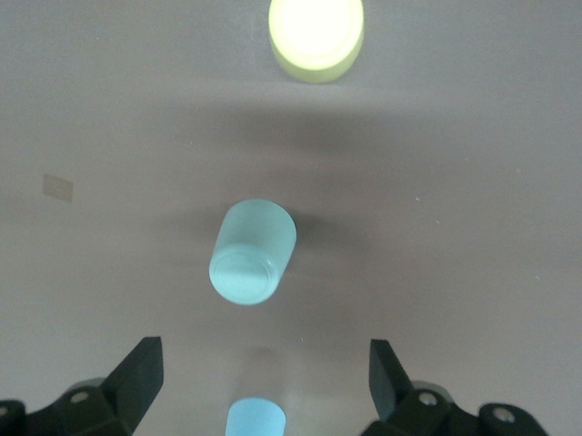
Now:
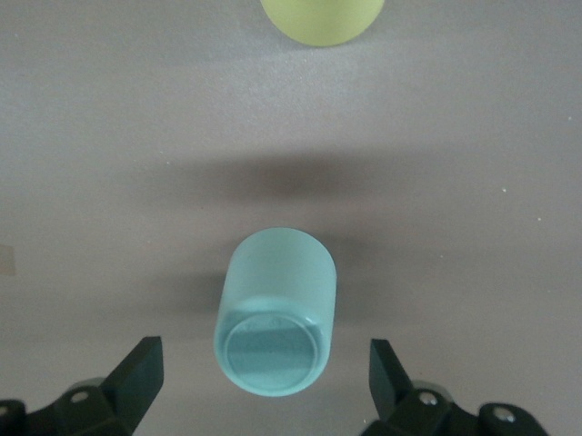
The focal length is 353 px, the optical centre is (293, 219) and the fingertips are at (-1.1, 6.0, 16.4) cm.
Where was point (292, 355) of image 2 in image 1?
[255, 281]
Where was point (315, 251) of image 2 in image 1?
[283, 222]
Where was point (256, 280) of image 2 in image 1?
[240, 233]
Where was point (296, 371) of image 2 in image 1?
[255, 291]
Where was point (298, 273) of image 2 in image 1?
[268, 234]
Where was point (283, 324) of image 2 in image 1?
[253, 261]
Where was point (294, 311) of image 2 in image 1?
[260, 255]
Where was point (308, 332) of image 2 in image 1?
[267, 270]
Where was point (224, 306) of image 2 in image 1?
[217, 245]
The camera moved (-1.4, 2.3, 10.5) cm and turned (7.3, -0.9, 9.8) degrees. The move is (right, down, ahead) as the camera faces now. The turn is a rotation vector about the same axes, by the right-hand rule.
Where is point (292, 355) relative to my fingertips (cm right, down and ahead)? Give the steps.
Match in image 1: (255, 281)
Lens distortion: small, but the parallax is too slight for a reliable depth
Depth ~ 16.6 cm
Right of the camera = (x - centre x) * depth / focal length = (292 - 293) * 16.6 / 353 = 0.0 cm
Down from the camera = (y - centre y) * depth / focal length = (355 - 219) * 16.6 / 353 = 6.4 cm
From the fingertips = (right, down, depth) - fingertips = (0.0, 6.4, 16.6) - (-1.1, 6.0, 16.4) = (1.1, 0.4, 0.2) cm
Between the fingers? yes
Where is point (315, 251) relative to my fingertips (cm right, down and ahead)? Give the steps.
Match in image 1: (283, 222)
Lens distortion: small
Corrected for the turn = (283, 222) rotated by (-7.3, 0.9, -9.8) degrees = (293, 268)
Shift in x = 293 - 315 = -22 px
Pixels from centre = 293 - 293 = 0 px
Depth = (focal length * move right - pixels from centre * move ahead) / shift = (353 * (-1.4) - 0 * 10.5) / (-22) = (-494.2 - 0) / (-22) = -494.2 / (-22) = 22.5 cm
Right of the camera = (x - centre x) * depth / focal length = (315 - 293) * 22.5 / 353 = 1.4 cm
Down from the camera = (y - centre y) * depth / focal length = (251 - 219) * 22.5 / 353 = 2.0 cm
From the fingertips = (right, down, depth) - fingertips = (1.4, 2.0, 22.5) - (-1.1, 6.0, 16.4) = (2.5, -4.0, 6.1) cm
Between the fingers? no
